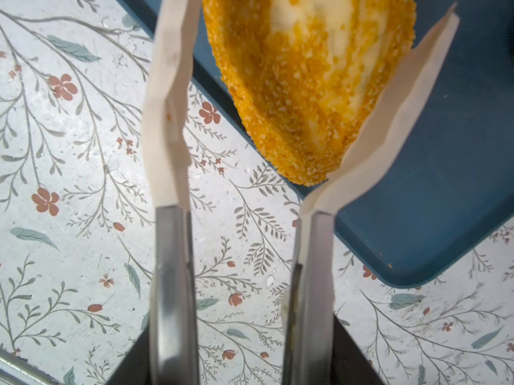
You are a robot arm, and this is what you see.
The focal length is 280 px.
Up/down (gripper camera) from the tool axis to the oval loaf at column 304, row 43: up
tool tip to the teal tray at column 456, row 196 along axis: 11.7 cm
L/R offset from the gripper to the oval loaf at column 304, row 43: right: 2.4 cm
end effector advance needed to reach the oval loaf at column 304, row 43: 5.4 cm
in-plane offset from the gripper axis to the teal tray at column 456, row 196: right: 16.4 cm, then down: 3.4 cm
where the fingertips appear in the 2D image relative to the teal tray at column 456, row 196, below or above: below
